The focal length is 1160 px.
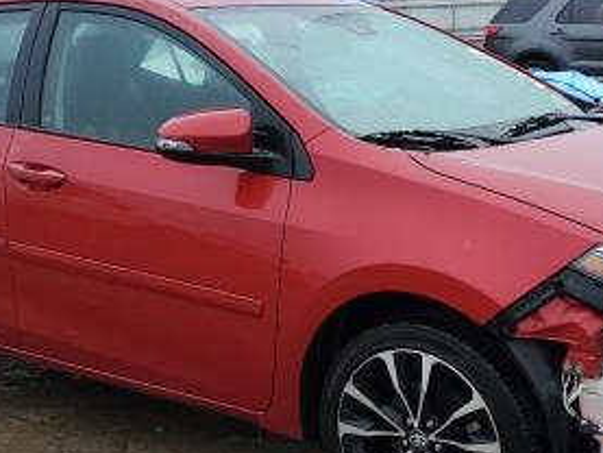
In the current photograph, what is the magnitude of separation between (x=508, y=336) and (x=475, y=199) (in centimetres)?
39

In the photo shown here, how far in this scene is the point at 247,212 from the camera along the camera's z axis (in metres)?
3.46

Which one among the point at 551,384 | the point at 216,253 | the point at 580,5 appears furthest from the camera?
the point at 580,5

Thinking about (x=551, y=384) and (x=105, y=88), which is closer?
(x=551, y=384)

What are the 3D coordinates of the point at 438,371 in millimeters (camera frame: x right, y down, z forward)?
(377, 397, 3146)

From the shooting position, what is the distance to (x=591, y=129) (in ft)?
12.8

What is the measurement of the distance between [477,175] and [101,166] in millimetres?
1307

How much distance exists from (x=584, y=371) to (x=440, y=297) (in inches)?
16.9

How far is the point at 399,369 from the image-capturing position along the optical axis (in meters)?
3.21

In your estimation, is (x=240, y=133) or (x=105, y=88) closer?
(x=240, y=133)

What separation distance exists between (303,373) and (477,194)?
0.77m

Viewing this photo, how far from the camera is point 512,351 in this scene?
9.78ft

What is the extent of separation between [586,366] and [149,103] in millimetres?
1750

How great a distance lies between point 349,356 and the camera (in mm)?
3308

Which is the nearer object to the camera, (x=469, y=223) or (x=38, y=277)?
(x=469, y=223)

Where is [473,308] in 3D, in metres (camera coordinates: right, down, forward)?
(0.45, 0.21, 3.01)

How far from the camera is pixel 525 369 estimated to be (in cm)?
296

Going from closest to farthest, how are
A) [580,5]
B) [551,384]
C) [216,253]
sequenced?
[551,384] < [216,253] < [580,5]

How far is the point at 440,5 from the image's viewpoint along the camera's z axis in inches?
1335

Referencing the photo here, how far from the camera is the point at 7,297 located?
416cm

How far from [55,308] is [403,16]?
182 centimetres

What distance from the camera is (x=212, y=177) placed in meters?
3.56

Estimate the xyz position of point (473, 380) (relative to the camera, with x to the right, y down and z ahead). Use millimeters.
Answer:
(458, 408, 3045)
